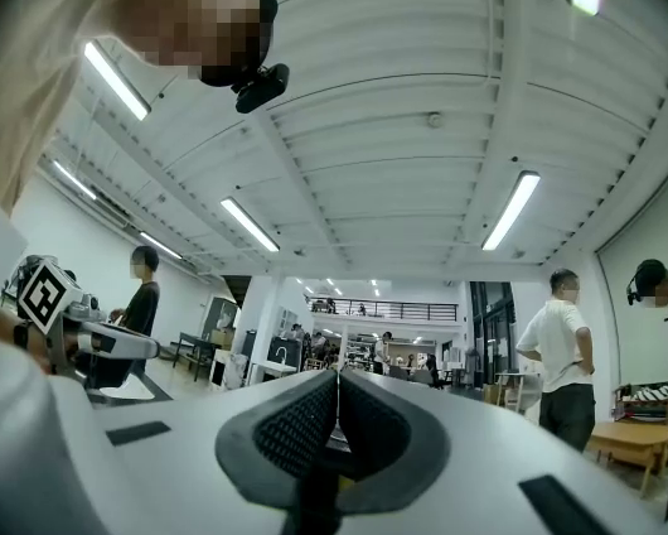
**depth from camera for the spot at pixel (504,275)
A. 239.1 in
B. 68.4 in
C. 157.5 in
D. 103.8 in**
D

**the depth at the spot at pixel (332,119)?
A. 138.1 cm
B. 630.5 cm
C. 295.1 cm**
A

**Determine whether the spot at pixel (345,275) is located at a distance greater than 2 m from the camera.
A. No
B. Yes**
B

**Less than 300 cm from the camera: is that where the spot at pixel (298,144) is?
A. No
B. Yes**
B

